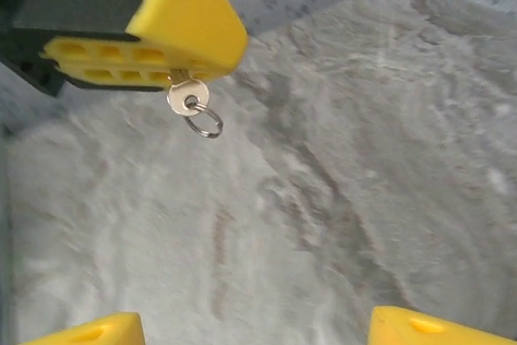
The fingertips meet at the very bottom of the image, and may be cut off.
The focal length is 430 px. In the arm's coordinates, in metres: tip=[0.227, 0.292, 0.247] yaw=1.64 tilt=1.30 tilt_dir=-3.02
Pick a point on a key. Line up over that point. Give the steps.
Key: pixel (187, 103)
Where the gripper would land: below the image
Offset right in the image ≈ -0.021 m
Offset up in the image ≈ 0.082 m
Image right, in the arm's axes = (cos(yaw), sin(yaw)) = (cos(1.64), sin(1.64)) = (-0.069, 0.998)
Image up, in the arm's axes = (-sin(yaw), cos(yaw)) = (-0.998, -0.069)
Move = offset right * image right + offset up * image up = -0.021 * (-0.069, 0.998) + 0.082 * (-0.998, -0.069) = (-0.080, -0.027) m
Goal = tip + move = (0.227, 0.292) + (-0.080, -0.027) = (0.147, 0.265) m
Length of the move = sqrt((-0.080)^2 + (-0.027)^2) = 0.084 m
Lined up already (within 0.02 m)? 0.084 >= 0.02, so no
